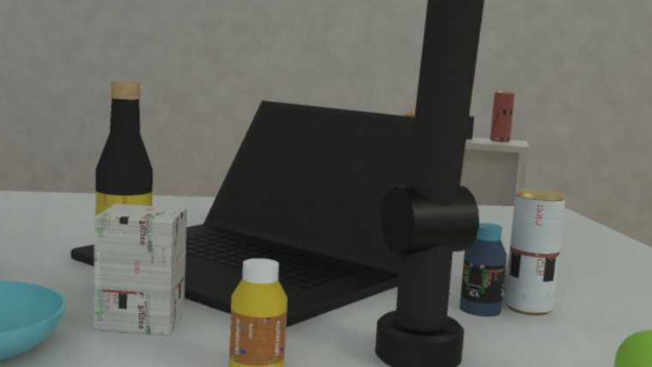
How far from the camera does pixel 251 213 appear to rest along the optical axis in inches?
44.19

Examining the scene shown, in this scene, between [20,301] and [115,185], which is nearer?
[20,301]

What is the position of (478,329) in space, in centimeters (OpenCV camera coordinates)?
(15.8, 15.0, 81.2)

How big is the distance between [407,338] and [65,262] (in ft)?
1.586

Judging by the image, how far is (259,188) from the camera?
1.138 meters

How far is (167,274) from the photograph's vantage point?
0.728m

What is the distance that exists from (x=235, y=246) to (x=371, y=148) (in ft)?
0.744

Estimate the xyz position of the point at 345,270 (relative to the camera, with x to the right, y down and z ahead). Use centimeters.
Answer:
(2.4, 10.5, 95.5)

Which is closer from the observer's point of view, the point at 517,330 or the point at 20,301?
the point at 20,301

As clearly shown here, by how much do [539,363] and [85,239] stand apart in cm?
64.0

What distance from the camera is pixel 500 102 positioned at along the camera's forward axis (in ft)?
6.824

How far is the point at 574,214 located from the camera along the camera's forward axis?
4.819 feet

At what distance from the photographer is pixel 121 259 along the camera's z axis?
72.7cm

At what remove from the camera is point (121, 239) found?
2.375 feet

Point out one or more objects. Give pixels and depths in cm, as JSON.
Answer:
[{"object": "bottle", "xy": [258, 323], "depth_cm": 63.9}, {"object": "box", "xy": [139, 269], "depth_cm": 72.8}, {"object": "laptop", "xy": [302, 209], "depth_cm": 107.9}]

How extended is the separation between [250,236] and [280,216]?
2.06 inches

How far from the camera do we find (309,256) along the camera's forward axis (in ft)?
3.296
